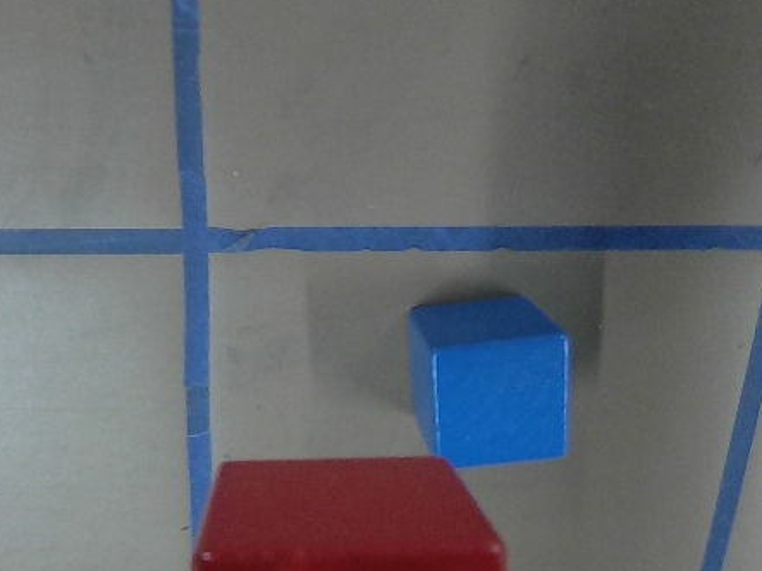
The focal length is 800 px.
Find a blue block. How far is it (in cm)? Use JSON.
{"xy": [492, 358], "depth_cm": 28.1}
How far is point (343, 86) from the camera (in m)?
0.295
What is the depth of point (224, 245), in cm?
31.6
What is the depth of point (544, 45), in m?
0.291
